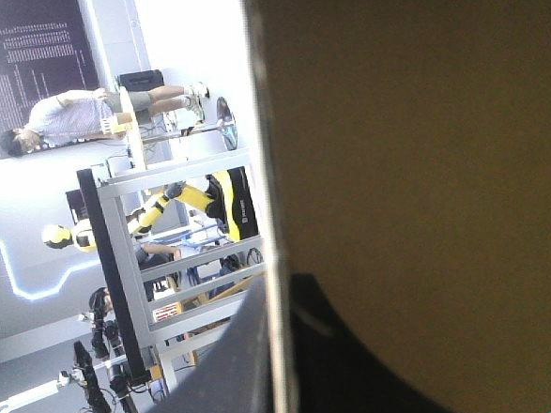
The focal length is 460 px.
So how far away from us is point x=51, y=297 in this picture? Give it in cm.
416.9 centimeters.

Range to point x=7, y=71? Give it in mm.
3830 millimeters.

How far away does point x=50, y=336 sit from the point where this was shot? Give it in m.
4.250 meters.

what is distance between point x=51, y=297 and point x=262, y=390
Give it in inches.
181.4 inches.

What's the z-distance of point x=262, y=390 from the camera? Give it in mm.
71 millimeters.

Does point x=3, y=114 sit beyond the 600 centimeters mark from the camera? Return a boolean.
False

